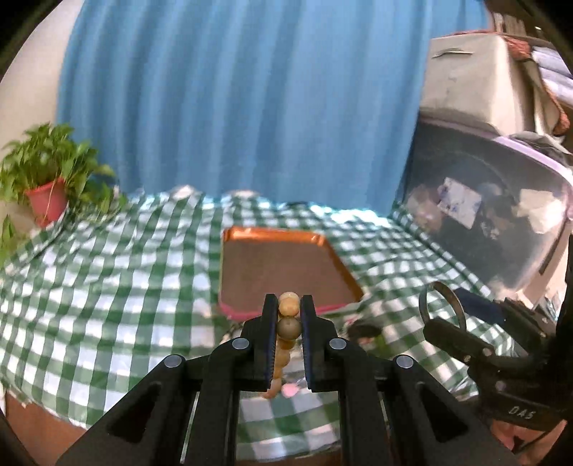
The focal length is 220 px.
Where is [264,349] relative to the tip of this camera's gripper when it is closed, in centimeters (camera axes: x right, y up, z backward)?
(-0.9, -0.7, 5.2)

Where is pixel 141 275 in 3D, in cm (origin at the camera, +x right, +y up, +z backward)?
(-25.6, -5.8, -32.7)

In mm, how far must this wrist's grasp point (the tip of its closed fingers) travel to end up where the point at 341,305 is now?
240

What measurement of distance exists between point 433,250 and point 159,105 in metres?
0.929

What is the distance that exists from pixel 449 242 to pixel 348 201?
373mm

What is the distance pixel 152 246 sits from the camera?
0.391 metres

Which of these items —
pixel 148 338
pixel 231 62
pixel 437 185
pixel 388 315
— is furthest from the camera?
pixel 437 185

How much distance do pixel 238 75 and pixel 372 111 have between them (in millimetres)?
407

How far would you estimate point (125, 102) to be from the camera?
396 mm

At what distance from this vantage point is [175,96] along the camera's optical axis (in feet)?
1.523

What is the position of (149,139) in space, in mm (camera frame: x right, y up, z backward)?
(-385, 291, -482)

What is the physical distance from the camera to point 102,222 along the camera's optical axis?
1.382 feet

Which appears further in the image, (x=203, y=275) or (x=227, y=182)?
(x=227, y=182)

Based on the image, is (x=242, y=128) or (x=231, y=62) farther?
(x=242, y=128)

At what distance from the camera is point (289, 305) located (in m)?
0.108

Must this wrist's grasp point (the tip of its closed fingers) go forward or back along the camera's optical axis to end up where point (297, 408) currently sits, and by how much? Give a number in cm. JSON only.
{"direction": "forward", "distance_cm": 7.4}

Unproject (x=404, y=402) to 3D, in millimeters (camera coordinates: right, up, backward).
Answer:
(36, -49, -48)

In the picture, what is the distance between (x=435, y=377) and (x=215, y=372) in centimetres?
35.6

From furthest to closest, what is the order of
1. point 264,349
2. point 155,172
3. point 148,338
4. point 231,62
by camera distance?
point 155,172 > point 231,62 > point 148,338 > point 264,349

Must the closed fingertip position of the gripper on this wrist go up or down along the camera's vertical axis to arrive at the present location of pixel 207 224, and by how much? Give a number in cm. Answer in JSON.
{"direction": "up", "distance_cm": 7.7}

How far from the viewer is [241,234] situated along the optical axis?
0.510 m

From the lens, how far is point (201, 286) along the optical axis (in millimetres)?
341

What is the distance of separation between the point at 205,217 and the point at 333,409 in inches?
19.79

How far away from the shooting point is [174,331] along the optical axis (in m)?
0.261

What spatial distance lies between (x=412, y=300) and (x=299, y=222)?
14.19 inches

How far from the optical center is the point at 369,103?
0.533 meters
